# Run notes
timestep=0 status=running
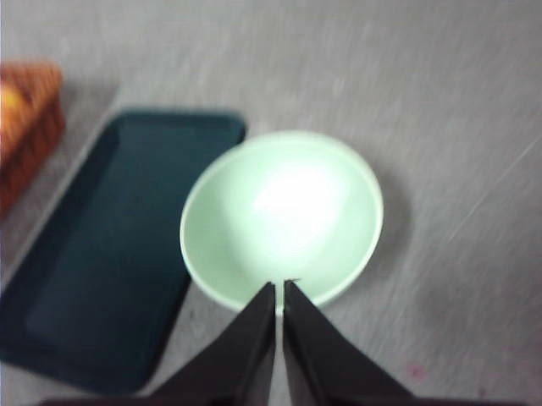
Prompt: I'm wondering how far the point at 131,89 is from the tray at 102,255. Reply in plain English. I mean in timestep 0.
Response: The 3D distance between the tray at 102,255 and the point at 131,89 comes to 213 millimeters.

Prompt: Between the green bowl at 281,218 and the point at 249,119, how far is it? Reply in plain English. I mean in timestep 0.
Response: Measured in 3D, the distance from the point at 249,119 to the green bowl at 281,218 is 119 millimeters.

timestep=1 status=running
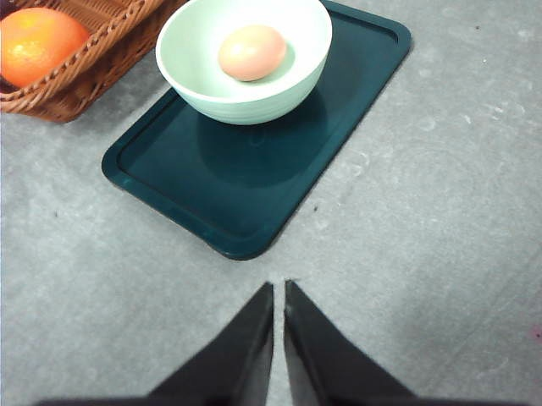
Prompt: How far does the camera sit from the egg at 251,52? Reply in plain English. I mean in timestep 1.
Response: Measured from the camera, the egg at 251,52 is 304 millimeters away.

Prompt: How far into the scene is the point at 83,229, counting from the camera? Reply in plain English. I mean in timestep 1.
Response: The camera is separated from the point at 83,229 by 297 millimeters.

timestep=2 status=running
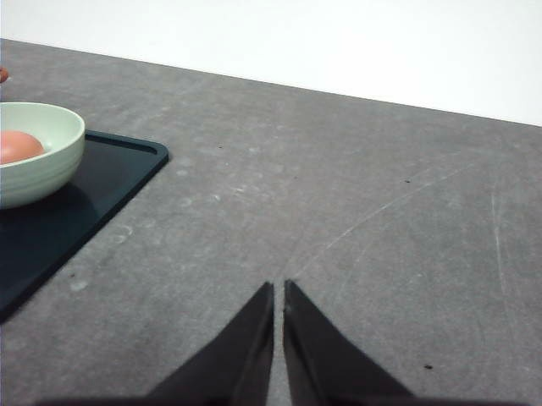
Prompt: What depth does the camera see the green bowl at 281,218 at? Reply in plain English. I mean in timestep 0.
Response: The camera's distance to the green bowl at 281,218 comes out to 315 millimeters.

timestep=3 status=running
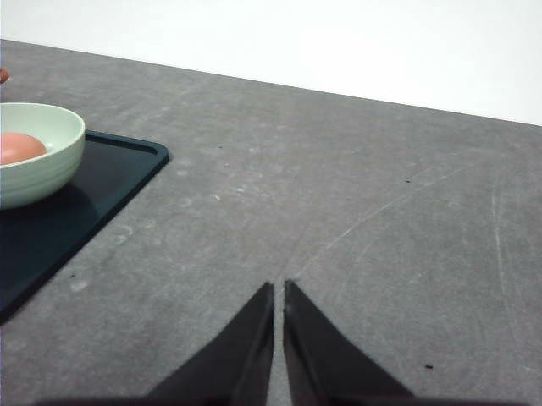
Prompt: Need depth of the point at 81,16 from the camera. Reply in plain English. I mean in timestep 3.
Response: The z-distance from the camera to the point at 81,16 is 714 millimeters.

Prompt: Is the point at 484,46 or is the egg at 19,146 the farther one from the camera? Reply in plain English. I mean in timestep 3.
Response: When the point at 484,46 and the egg at 19,146 are compared by camera distance, the farther is the point at 484,46.

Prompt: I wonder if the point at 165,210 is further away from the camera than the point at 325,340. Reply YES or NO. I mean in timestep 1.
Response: YES

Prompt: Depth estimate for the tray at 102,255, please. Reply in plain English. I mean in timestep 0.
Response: From the lens, the tray at 102,255 is about 328 millimeters away.

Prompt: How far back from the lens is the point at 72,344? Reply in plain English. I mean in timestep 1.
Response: The range from the camera to the point at 72,344 is 255 millimeters.

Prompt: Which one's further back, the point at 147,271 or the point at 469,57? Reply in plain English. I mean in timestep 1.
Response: In terms of distance to the camera, between the point at 147,271 and the point at 469,57 the larger belongs to the point at 469,57.

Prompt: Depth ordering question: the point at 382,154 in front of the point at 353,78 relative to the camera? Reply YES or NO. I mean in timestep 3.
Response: YES

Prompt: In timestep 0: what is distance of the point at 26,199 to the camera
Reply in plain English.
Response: The distance from the camera to the point at 26,199 is 388 millimeters.

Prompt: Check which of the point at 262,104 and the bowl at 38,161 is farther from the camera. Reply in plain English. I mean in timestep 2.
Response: Of the two, the point at 262,104 and the bowl at 38,161, the farther is the point at 262,104.

